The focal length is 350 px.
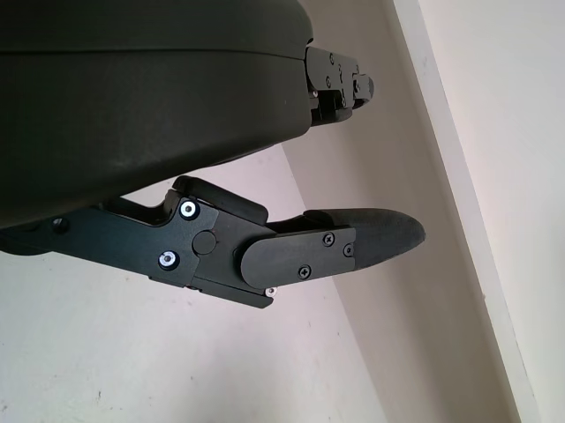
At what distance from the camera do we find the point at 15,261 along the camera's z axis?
0.138 metres

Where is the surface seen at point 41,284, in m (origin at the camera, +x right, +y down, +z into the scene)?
(-0.100, 0.032, 0.143)

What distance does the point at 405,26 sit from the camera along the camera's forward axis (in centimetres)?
26.4

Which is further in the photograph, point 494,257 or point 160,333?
point 494,257

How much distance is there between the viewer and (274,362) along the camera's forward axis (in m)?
0.249

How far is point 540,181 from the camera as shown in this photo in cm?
30.5

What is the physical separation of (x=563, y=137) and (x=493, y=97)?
3.01 inches

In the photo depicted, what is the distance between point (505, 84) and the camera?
0.940 ft

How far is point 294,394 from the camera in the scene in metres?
0.257

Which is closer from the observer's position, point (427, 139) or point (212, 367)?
point (212, 367)

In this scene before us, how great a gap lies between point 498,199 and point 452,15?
0.158 metres

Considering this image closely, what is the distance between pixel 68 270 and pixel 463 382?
1.275 ft

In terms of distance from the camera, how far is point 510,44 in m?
0.282

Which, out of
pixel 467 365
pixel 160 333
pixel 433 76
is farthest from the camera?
pixel 467 365

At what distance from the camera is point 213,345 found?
20.9cm

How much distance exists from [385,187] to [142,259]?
297mm

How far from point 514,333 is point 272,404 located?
0.758 ft

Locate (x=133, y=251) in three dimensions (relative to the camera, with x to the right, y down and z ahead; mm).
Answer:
(-31, 9, 72)

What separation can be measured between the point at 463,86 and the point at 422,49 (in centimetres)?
5.0

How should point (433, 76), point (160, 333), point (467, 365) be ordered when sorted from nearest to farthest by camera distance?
point (160, 333) → point (433, 76) → point (467, 365)

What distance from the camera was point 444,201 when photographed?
1.026 ft

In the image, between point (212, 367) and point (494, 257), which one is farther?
point (494, 257)

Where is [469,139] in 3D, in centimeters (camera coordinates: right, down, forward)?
(15.8, -5.8, 29.0)
